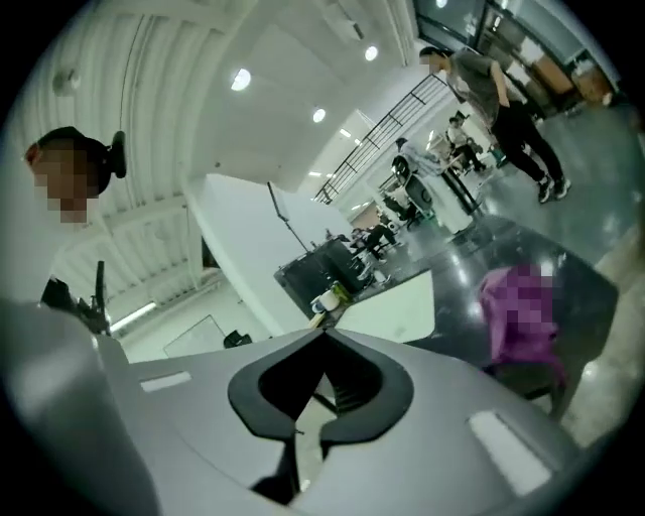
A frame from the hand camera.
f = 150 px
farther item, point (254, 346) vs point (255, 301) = point (255, 301)
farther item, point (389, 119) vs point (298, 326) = point (389, 119)
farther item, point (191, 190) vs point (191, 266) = point (191, 266)
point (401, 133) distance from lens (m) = 4.088
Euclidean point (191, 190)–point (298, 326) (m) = 1.652
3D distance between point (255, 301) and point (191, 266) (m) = 2.439
